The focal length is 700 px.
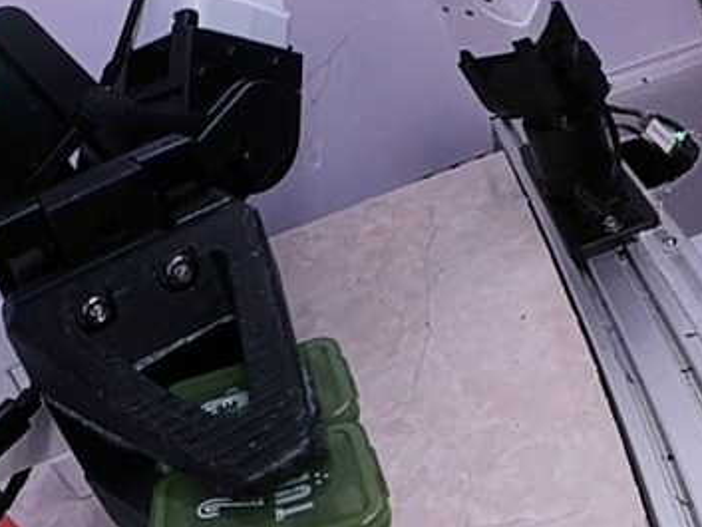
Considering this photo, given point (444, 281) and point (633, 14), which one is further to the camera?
point (633, 14)

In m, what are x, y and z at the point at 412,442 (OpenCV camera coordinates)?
(0.037, 0.103, 0.396)

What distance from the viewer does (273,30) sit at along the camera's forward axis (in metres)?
0.277

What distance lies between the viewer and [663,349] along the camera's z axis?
37.0 cm

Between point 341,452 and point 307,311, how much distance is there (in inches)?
18.08

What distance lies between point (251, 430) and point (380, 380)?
345 millimetres

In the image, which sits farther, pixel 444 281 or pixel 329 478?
pixel 444 281

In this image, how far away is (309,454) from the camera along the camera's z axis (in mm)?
113

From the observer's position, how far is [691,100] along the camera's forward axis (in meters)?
0.594

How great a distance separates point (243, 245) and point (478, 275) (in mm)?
372

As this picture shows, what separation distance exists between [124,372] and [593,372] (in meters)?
0.311

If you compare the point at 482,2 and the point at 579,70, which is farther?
the point at 579,70

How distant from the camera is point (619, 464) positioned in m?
0.321

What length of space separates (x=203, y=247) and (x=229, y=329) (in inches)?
0.90

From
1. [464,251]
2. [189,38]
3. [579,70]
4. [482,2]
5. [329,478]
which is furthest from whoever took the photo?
[464,251]

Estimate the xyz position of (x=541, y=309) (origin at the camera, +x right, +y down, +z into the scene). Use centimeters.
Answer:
(12.5, 2.9, 44.9)

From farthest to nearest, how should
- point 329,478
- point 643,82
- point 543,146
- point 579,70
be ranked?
point 643,82 > point 543,146 > point 579,70 > point 329,478

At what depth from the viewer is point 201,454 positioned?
4.46 inches

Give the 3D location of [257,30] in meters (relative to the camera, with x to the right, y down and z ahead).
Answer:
(-0.036, -0.094, 0.272)

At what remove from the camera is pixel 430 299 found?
1.687 ft

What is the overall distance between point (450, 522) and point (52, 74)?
27.3 cm

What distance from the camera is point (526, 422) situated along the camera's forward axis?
37.2 centimetres

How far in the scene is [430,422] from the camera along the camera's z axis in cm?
40.3
